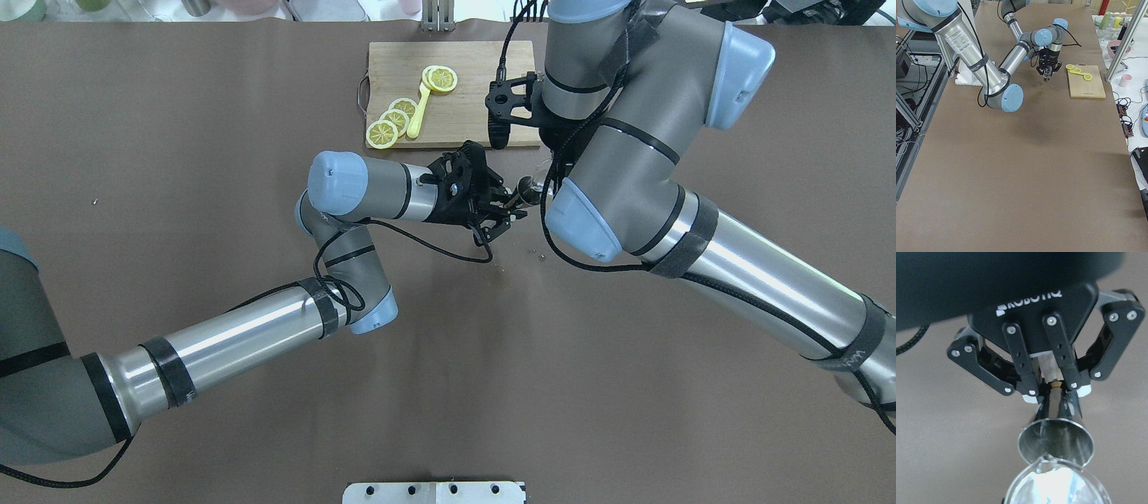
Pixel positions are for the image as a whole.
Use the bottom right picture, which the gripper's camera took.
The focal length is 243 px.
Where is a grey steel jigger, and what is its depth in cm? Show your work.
Location: (1056, 441)
Edges: (1035, 417), (1093, 453)
Size in pixels = sqrt((1093 - 1035)**2 + (453 - 417)**2) = 68 px
True size ~ 3.9 cm
Depth = focal length * true size / size in pixels = 243 * 3.9 / 68 = 13.9 cm
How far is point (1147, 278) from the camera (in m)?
0.286
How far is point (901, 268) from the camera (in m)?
0.051
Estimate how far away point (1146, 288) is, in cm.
28.8
